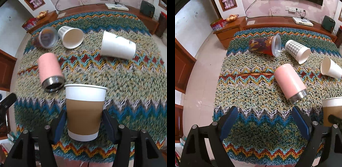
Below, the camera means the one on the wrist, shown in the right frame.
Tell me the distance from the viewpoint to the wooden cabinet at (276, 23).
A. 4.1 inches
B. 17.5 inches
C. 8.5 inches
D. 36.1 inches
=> D
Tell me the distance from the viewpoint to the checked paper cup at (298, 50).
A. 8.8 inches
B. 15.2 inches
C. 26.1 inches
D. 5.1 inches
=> A
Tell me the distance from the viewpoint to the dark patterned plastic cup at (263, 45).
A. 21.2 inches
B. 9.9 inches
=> B
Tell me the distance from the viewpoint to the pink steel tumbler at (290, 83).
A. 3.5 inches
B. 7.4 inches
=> B
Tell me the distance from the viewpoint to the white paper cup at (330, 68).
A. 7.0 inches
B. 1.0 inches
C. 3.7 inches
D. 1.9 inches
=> A
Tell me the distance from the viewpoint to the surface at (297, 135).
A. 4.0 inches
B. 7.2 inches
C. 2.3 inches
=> B
